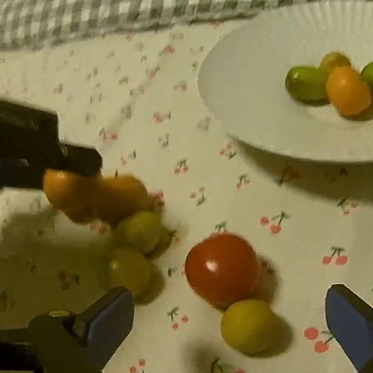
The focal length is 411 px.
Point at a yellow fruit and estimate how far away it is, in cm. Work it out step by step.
Location: (248, 325)
Opposite edges: (220, 324), (281, 330)
Apparent size = √((281 − 220)² + (330 − 324)²) = 61 px
Real size ≈ 2.8 cm
Depth = focal length × real size ÷ apparent size = 411 × 2.8 ÷ 61 = 18.9 cm
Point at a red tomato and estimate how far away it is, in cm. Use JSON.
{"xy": [222, 267], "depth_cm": 19.1}
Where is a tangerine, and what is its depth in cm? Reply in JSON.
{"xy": [68, 193], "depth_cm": 23.1}
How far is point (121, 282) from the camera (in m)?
0.208
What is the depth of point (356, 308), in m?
0.103
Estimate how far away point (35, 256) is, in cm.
25.3
